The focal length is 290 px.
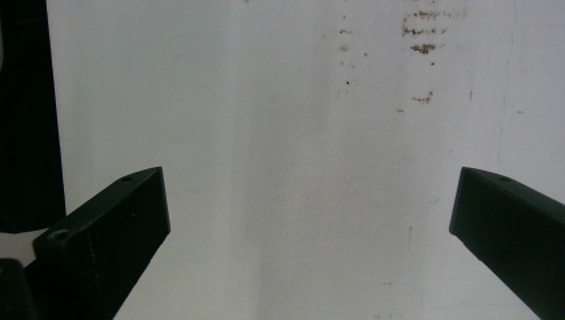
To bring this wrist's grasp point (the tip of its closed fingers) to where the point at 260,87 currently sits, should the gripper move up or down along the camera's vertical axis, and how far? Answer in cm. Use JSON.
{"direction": "up", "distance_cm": 5.4}

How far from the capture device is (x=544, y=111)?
20.4 centimetres

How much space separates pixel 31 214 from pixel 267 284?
0.167m

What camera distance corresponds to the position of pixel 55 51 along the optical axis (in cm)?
17.8

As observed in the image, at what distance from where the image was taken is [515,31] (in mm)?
195

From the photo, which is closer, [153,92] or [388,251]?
[153,92]

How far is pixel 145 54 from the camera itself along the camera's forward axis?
0.182 metres

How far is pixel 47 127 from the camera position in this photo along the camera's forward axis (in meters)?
0.186

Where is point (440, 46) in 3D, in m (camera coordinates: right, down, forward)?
(0.106, -0.076, 0.193)

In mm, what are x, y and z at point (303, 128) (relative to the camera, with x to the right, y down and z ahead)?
(14, -21, 195)

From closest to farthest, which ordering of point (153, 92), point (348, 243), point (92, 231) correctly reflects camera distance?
1. point (92, 231)
2. point (153, 92)
3. point (348, 243)

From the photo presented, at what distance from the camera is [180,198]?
19.6 cm

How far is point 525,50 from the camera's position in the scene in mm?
197

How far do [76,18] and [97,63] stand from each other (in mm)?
29

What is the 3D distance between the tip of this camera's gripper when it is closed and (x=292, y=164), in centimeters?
8.5

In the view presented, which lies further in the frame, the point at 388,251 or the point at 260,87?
the point at 388,251

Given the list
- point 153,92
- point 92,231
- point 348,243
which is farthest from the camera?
point 348,243

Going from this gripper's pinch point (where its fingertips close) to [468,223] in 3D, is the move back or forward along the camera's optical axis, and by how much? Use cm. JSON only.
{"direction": "back", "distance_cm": 2.3}

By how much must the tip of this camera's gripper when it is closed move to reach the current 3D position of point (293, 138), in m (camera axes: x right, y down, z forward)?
(-0.001, -0.021, 0.083)

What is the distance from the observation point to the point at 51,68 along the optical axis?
182 millimetres

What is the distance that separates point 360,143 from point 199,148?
0.109 m

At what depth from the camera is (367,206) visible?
0.671 ft

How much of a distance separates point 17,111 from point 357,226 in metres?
0.237

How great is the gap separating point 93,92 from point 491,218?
214 millimetres

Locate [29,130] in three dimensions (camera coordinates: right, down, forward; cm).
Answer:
(-16.3, -1.9, 18.5)

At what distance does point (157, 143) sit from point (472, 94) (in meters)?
0.216

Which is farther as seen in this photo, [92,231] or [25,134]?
[25,134]
